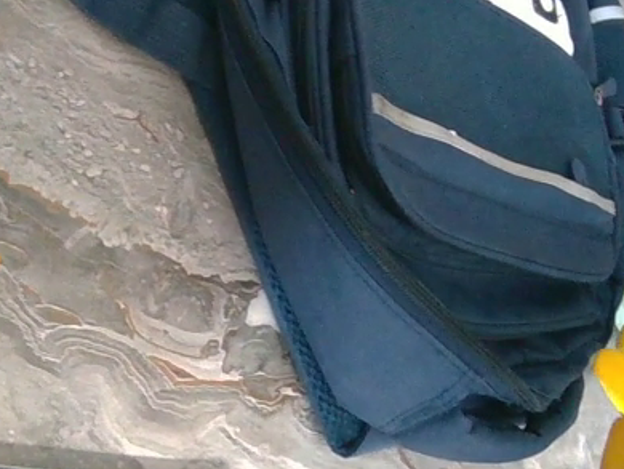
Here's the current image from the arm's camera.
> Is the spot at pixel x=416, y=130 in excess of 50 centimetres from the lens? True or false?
False
